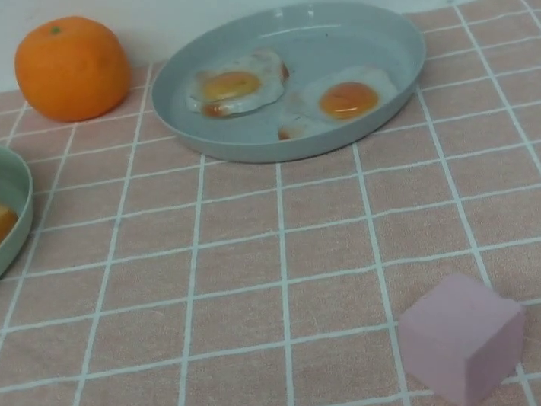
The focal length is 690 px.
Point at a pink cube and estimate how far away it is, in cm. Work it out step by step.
Position in the image: (463, 325)
Opposite edges: (415, 303), (511, 372)
Span in the image = sqrt((511 - 415)**2 + (372 - 303)**2) = 118 px
Physical span ~ 4.8 cm
Distance from the camera = focal length * physical span / span in the image = 690 * 4.8 / 118 = 28.1 cm
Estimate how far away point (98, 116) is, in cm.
50.2
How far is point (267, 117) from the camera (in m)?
0.458
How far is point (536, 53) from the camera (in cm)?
46.5
